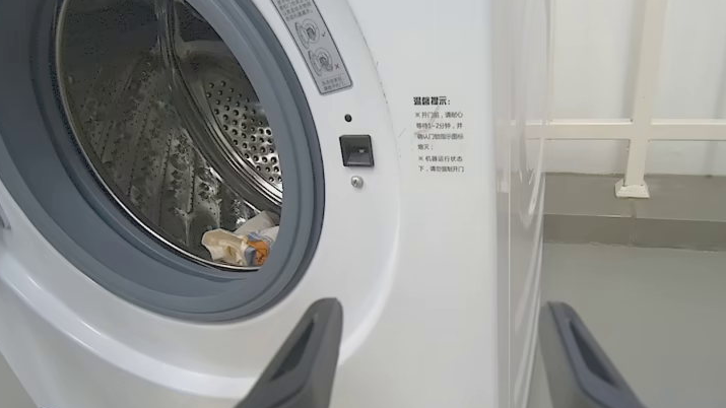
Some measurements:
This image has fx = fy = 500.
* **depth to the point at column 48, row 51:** 48.2 centimetres
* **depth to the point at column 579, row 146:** 112.7 centimetres
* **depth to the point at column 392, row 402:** 40.4 centimetres
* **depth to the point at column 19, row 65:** 46.1 centimetres
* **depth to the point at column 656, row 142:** 110.4 centimetres
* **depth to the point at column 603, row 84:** 102.2 centimetres
